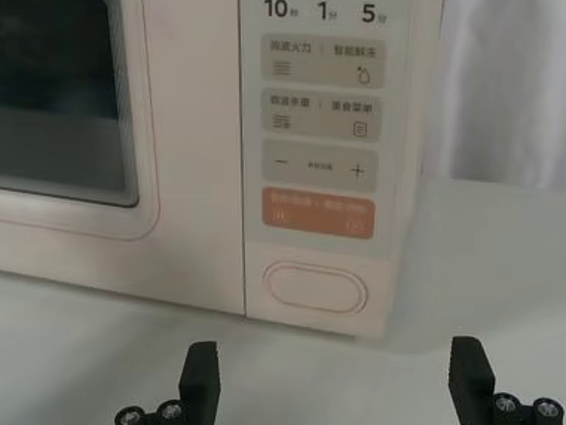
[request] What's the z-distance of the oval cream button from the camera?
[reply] ~319 millimetres
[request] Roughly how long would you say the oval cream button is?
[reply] ~57 millimetres
